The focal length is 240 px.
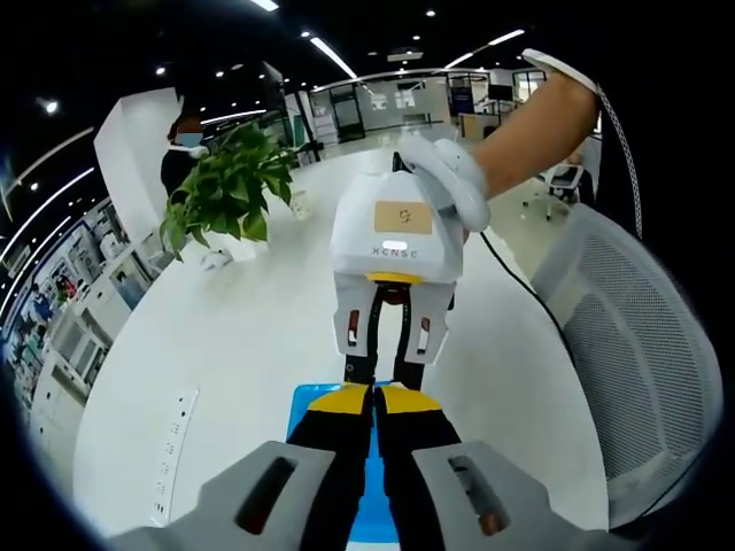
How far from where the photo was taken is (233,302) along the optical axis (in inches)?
18.58

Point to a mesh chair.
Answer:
[654, 367]

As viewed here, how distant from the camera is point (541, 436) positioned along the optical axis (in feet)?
0.571

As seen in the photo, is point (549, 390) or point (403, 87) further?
point (403, 87)

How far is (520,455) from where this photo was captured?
0.551ft

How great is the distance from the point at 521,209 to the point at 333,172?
6.018 feet

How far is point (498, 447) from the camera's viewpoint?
0.185 meters

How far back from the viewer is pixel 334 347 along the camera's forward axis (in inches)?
13.42

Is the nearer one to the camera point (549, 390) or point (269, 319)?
point (549, 390)

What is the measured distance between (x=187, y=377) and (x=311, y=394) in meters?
0.293

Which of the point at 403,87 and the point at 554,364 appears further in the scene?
the point at 403,87

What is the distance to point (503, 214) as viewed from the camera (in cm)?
196.9

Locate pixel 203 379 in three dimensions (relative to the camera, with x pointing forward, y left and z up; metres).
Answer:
(0.319, 0.294, -0.181)

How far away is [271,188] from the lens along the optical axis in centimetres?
51.7

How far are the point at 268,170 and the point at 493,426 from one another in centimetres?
61.7

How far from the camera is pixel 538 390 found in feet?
0.716

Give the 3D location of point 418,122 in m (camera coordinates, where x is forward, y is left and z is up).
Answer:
(5.302, -1.186, 3.974)

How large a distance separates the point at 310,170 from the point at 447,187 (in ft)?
4.798
